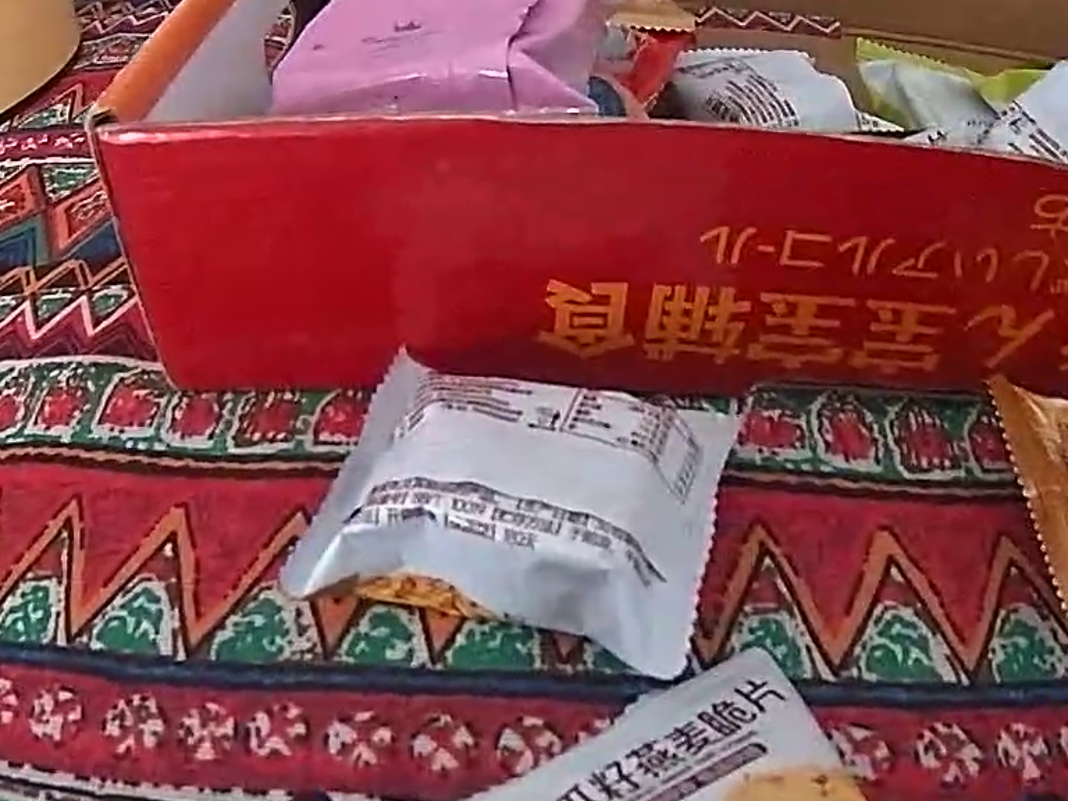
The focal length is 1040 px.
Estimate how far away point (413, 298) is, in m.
0.200
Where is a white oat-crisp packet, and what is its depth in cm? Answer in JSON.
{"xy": [568, 508], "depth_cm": 17.0}
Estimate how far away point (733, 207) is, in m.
0.186
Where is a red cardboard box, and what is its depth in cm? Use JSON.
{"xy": [661, 257], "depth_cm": 19.5}
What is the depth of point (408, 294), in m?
0.198
